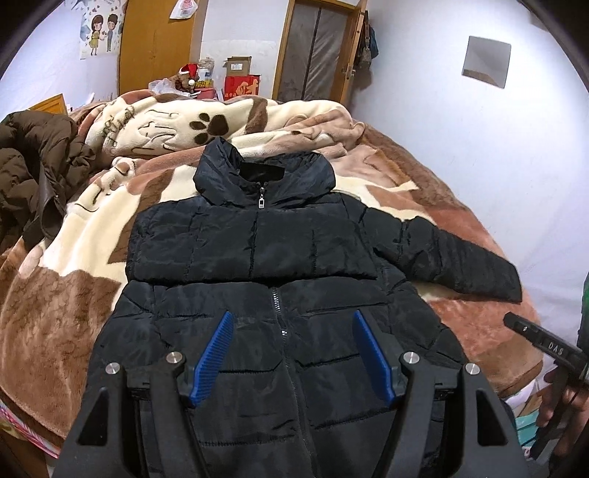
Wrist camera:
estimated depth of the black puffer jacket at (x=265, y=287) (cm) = 32.2
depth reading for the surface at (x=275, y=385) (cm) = 22.2
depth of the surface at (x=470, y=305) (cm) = 35.7
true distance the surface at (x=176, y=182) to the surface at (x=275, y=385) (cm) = 52.2
